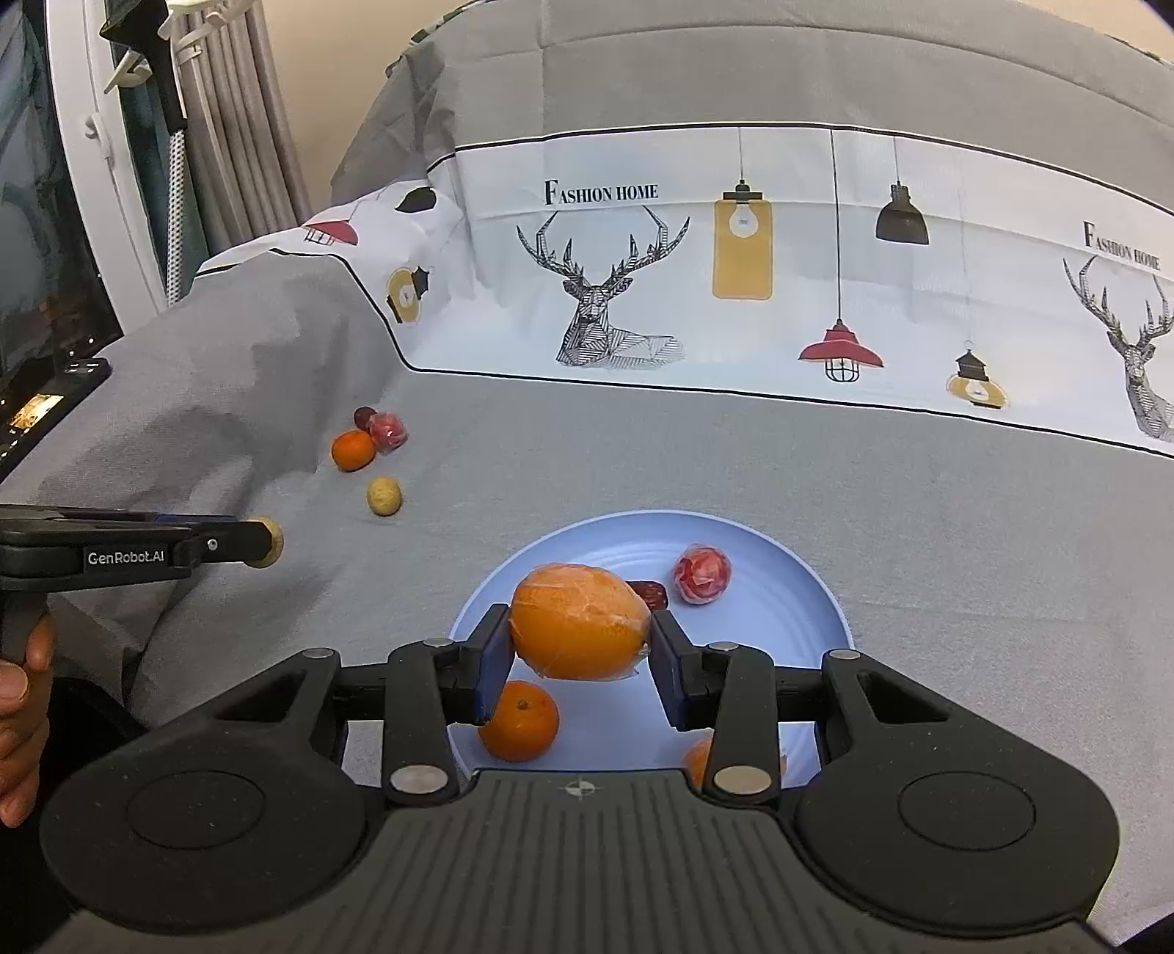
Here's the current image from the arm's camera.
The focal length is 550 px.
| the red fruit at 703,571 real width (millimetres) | 31 |
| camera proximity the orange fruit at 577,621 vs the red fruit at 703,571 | orange fruit |
